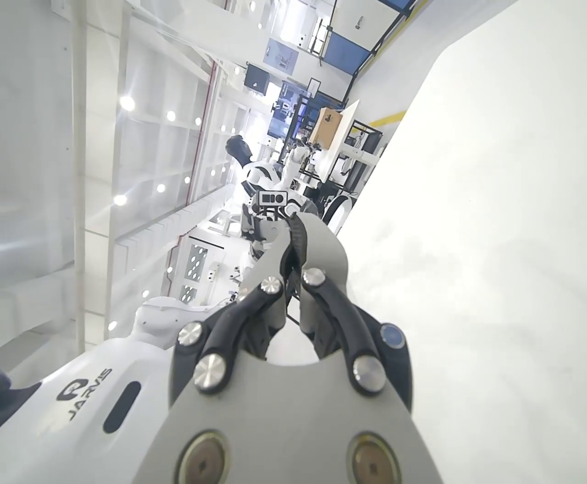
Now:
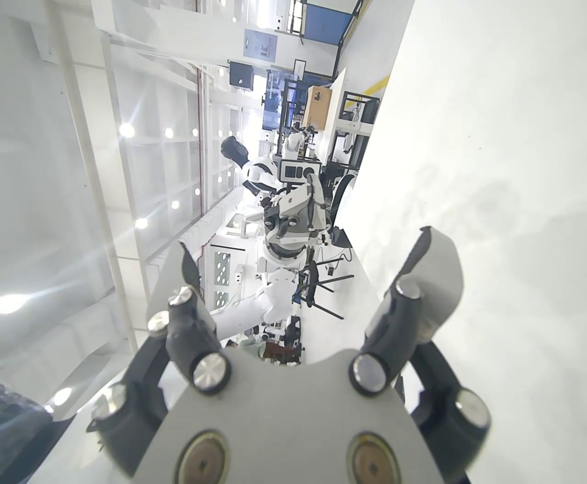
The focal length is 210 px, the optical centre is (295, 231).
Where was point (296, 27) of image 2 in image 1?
[317, 48]
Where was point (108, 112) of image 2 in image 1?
[112, 81]
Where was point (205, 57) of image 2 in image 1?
[225, 53]
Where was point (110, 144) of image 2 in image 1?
[106, 112]
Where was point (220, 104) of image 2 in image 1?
[229, 100]
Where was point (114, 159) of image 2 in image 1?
[107, 128]
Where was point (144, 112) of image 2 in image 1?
[149, 90]
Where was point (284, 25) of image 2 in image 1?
[306, 44]
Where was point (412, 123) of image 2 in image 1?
[420, 166]
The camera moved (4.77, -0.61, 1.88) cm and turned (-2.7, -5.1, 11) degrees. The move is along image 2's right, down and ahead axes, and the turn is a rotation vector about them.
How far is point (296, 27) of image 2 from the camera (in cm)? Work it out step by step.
Same point in image 1: (317, 48)
Lens distortion: small
Corrected for the turn = (317, 48) rotated by (2.7, 5.1, -11) degrees = (299, 26)
Disparity in x = 299 − 296 = 3 px, too small to triangulate
Depth ≈ 412.8 cm
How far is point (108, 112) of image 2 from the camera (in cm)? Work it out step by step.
Same point in image 1: (112, 81)
Lens distortion: too large to triangulate
Depth ≈ 252.1 cm
